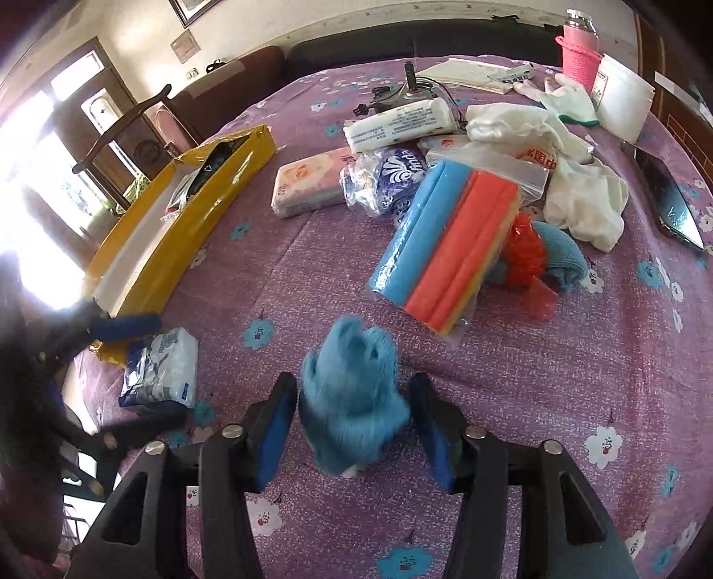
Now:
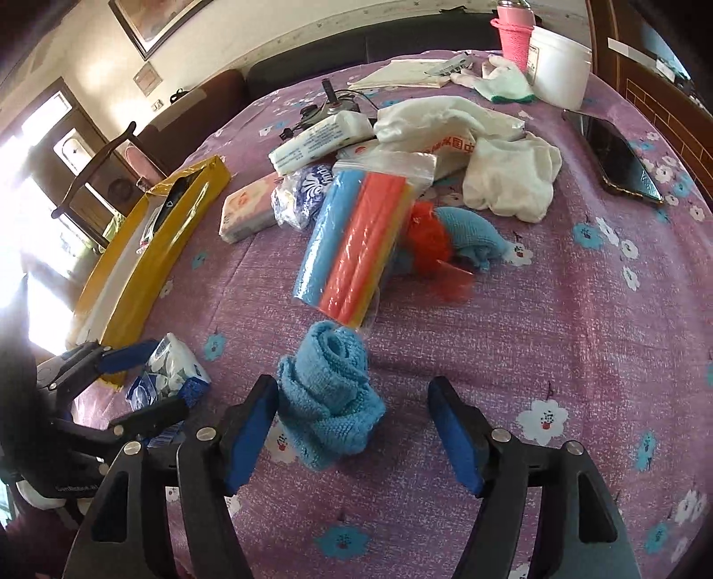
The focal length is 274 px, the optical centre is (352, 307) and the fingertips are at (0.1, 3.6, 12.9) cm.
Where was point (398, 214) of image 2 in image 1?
[507, 220]
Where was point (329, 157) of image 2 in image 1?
[410, 144]
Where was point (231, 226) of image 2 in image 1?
[287, 199]
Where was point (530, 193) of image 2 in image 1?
[608, 223]
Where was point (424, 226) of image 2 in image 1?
[524, 238]
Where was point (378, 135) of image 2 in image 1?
[471, 132]
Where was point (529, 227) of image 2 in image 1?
[600, 256]
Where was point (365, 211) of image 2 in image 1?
[473, 210]
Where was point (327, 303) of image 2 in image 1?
[417, 304]
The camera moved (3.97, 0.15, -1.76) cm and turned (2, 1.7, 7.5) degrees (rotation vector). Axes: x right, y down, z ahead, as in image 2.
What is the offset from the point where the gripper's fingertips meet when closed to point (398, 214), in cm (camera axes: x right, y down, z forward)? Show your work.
In image 1: (507, 220)
Lens distortion: too large to triangulate
Estimated depth ≈ 12.9 cm
Right of the camera ≈ 2.3 cm
Down from the camera ≈ -4.6 cm
Offset = (right, down, depth) - fingertips = (2.3, -4.6, 12.9) - (0.1, 3.6, 12.9) = (2.2, -8.2, 0.0) cm
Would closing now pinch that exact spot? no
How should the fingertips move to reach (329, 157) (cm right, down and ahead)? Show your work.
In image 1: (410, 144)
Lens distortion: too large to triangulate
Estimated depth ≈ 18.9 cm
Right of the camera ≈ -1.8 cm
Down from the camera ≈ -11.6 cm
Offset = (right, down, depth) - fingertips = (-1.8, -11.6, 18.9) - (0.1, 3.6, 12.9) = (-1.9, -15.2, 6.0) cm
Would closing now pinch that exact spot? no
